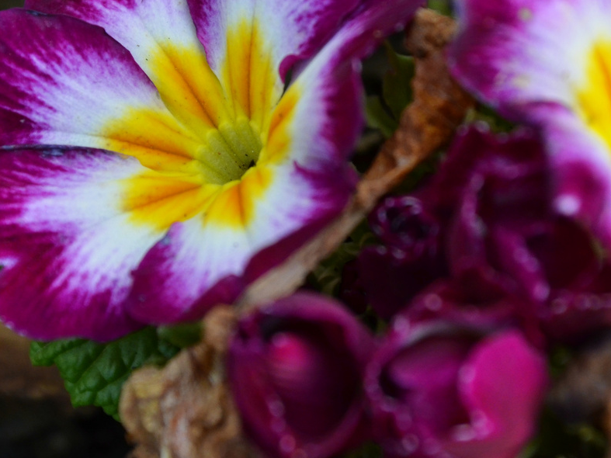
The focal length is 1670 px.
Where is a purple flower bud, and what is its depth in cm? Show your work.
Location: (525, 235)
Edges: (454, 141), (596, 327)
Size in the image = √((596 − 454)² + (327 − 141)²) = 234 px
Real size ≈ 1.5 cm
Depth = focal length × real size ÷ size in the image = 1670 × 1.5 ÷ 234 = 10.7 cm
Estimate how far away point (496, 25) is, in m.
0.11
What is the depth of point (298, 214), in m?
0.12
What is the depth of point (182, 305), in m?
0.12
